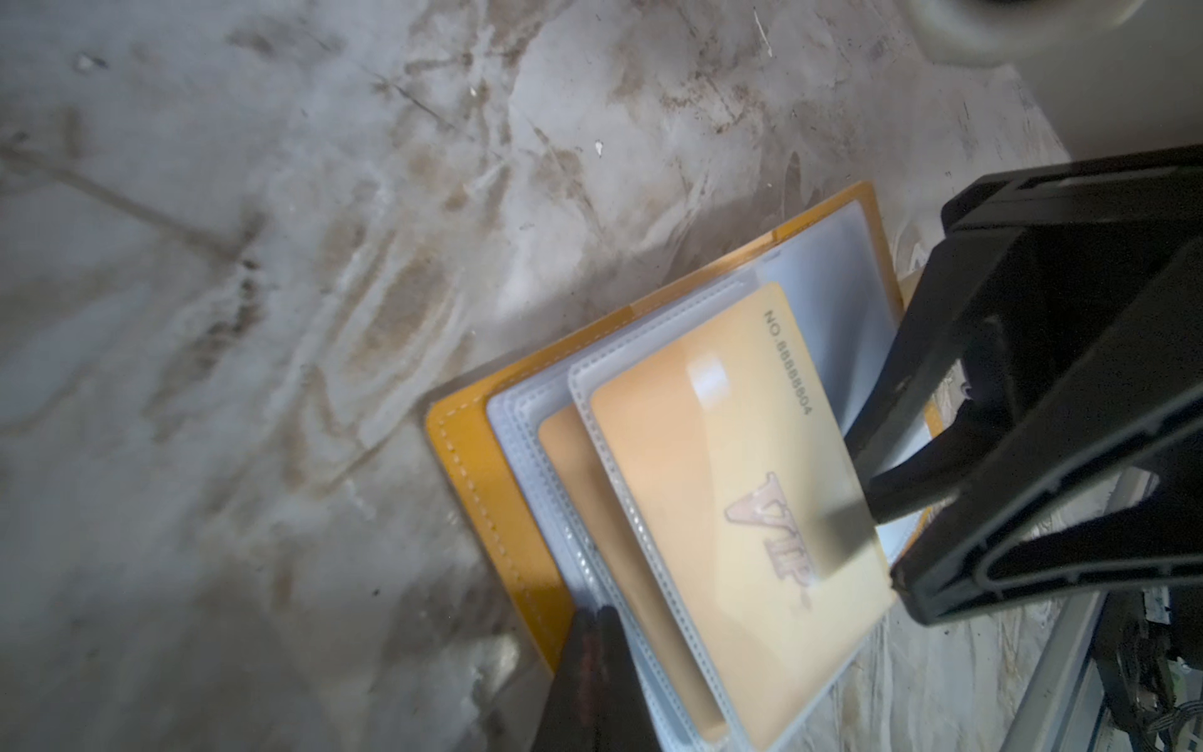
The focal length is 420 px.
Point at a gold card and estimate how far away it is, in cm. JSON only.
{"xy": [716, 421], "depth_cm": 9.1}
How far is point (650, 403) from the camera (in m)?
0.086
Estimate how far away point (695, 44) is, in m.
0.152
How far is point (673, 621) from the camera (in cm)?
9.2
